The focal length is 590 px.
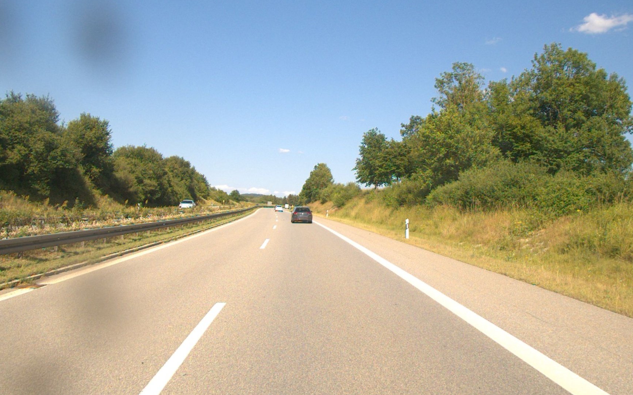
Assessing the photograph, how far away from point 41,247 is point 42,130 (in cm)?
4732

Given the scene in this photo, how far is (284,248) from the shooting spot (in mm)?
20804

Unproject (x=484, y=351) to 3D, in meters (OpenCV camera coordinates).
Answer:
(1.76, 1.55, 6.22)

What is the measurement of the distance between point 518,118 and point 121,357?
60.4m

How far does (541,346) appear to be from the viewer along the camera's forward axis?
21.1 feet

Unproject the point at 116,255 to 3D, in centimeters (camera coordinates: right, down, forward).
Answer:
(-579, 160, 1719)

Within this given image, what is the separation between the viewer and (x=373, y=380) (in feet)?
17.1

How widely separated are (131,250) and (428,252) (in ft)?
31.1

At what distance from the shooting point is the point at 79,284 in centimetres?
1117

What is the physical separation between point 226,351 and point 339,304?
3.17 m

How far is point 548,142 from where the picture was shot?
5800 centimetres

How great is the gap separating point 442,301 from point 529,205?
2133 centimetres

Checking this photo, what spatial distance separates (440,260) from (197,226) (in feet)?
70.8

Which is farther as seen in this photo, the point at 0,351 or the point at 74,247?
the point at 74,247

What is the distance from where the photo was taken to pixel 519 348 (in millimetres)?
6347

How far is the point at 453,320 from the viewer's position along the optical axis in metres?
7.99

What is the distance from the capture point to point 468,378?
5345mm

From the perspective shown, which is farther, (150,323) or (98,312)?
(98,312)

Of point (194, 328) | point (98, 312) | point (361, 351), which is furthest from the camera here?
point (98, 312)

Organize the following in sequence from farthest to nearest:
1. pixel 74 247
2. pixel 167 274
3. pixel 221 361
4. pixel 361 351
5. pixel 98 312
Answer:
pixel 74 247, pixel 167 274, pixel 98 312, pixel 361 351, pixel 221 361

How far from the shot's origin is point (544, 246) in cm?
2146

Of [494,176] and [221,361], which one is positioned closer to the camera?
[221,361]

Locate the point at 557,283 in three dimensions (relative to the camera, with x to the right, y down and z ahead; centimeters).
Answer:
(465, 159, 1144)
